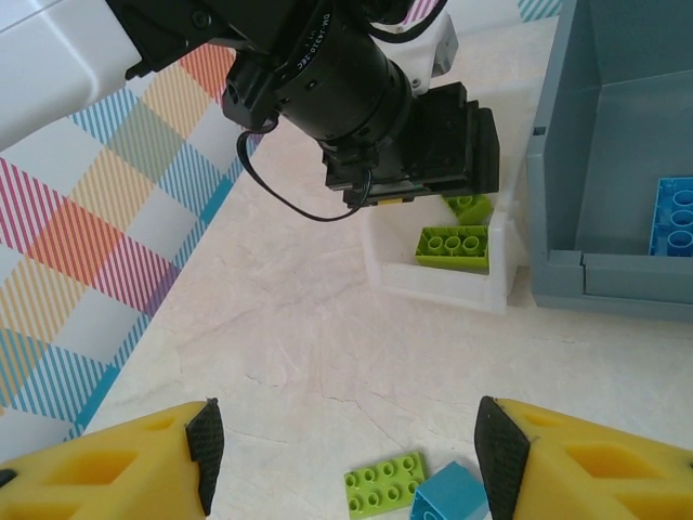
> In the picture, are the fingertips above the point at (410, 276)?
No.
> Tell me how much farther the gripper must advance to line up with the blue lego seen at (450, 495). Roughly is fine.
Around 10 cm to go.
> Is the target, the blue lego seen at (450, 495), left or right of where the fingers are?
From what I can see, right.
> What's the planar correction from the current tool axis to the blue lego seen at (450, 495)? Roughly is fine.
Move the gripper 7 cm right and 17 cm down.
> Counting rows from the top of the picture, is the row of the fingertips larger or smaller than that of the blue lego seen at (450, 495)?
The row number is smaller for the fingertips.
